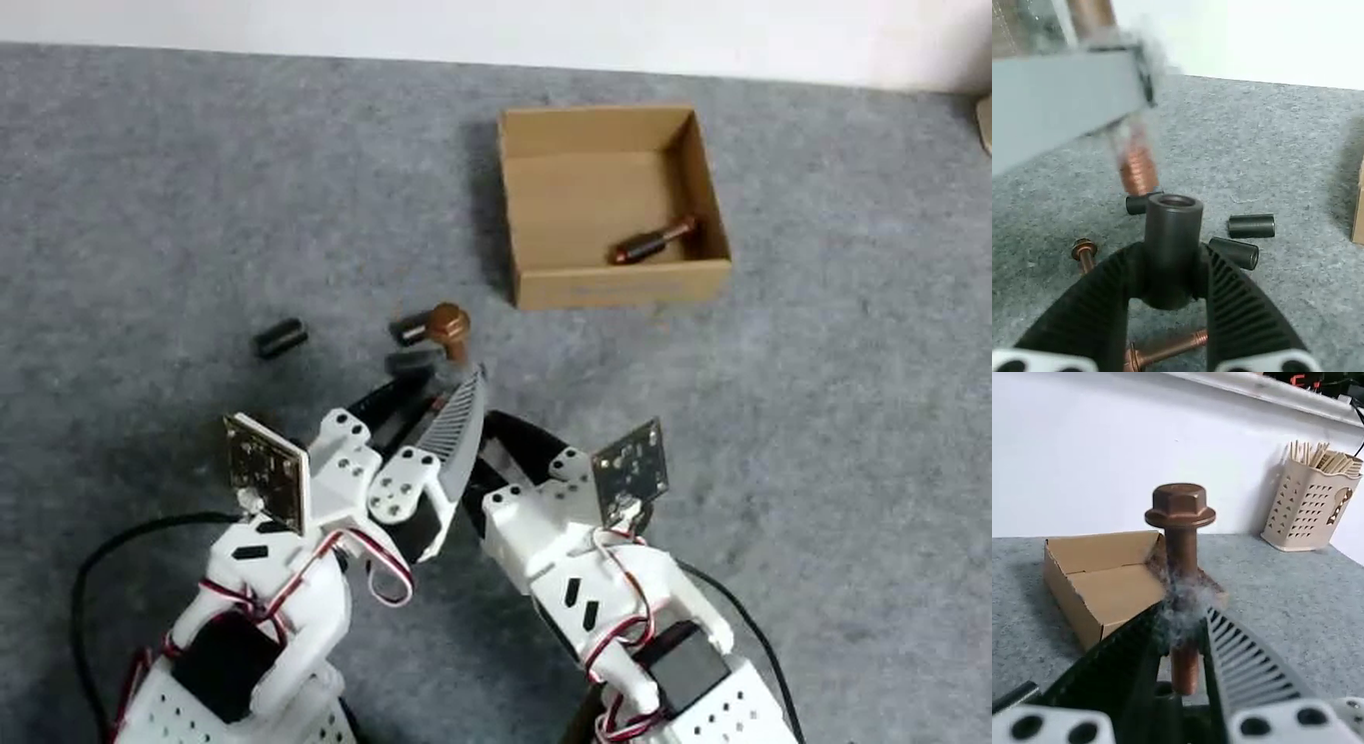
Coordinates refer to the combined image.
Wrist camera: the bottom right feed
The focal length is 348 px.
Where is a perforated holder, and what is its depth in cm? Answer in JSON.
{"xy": [1310, 500], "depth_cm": 65.8}
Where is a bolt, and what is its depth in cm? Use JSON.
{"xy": [1178, 510], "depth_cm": 11.1}
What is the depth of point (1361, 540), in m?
0.981
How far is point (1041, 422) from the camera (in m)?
0.422
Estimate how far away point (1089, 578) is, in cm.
42.9
